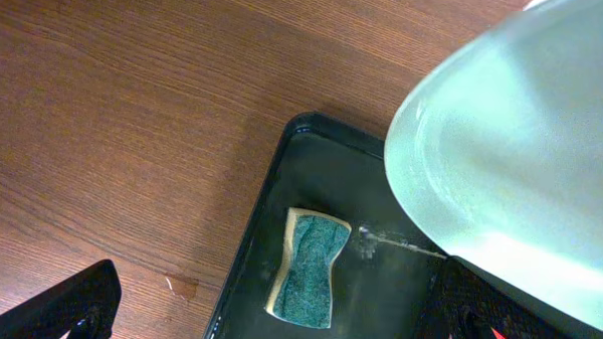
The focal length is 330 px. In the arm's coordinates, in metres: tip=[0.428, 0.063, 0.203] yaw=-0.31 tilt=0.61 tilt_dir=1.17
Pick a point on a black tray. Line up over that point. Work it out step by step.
Black tray: pixel (327, 178)
Spot straight below the gripper: (266, 230)
Error right in the image ~ 0.057 m
Error up in the image ~ 0.050 m
Image right, in the arm's axes = (cos(yaw), sin(yaw)) = (cos(-0.31), sin(-0.31)) = (0.952, -0.305)
Image up, in the arm's axes = (-sin(yaw), cos(yaw)) = (0.305, 0.952)
Move = error right * image right + error up * image up = 0.057 * (0.952, -0.305) + 0.050 * (0.305, 0.952) = (0.070, 0.030) m
New position = tip + move = (0.428, 0.063) + (0.070, 0.030) = (0.498, 0.093) m
Distance to move = sqrt(0.070**2 + 0.030**2) = 0.076 m
Lined up before moving (within 0.02 m)? 0.076 >= 0.02, so no
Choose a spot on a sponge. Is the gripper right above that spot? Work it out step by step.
Sponge: pixel (316, 235)
Spot straight below the gripper: (266, 230)
Error right in the image ~ 0.042 m
Error up in the image ~ -0.002 m
Image right, in the arm's axes = (cos(yaw), sin(yaw)) = (cos(-0.31), sin(-0.31)) = (0.952, -0.305)
Image up, in the arm's axes = (-sin(yaw), cos(yaw)) = (0.305, 0.952)
Move = error right * image right + error up * image up = 0.042 * (0.952, -0.305) + (-0.002) * (0.305, 0.952) = (0.039, -0.015) m
New position = tip + move = (0.428, 0.063) + (0.039, -0.015) = (0.467, 0.048) m
Distance to move = sqrt(0.039**2 + (-0.015)**2) = 0.042 m
Lined up (within 0.02 m)? 0.042 >= 0.02, so no
